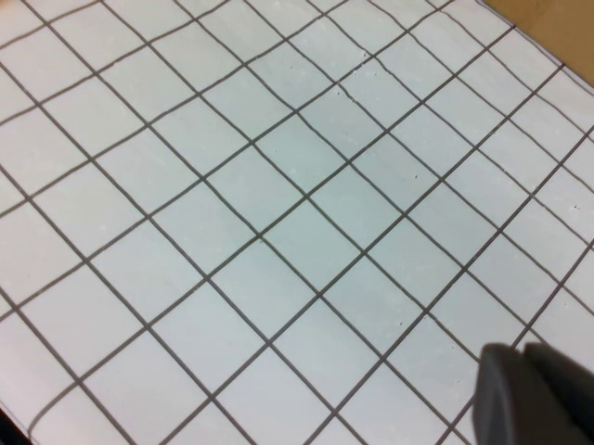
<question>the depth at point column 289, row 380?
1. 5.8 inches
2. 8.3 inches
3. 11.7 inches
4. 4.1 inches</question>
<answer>3</answer>
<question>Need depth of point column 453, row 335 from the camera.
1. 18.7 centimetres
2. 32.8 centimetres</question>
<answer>2</answer>
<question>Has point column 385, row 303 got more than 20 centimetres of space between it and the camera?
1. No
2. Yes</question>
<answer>2</answer>
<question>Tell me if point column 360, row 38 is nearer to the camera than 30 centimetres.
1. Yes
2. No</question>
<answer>2</answer>
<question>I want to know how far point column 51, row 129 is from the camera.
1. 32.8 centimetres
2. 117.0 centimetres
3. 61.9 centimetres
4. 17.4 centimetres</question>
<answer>1</answer>
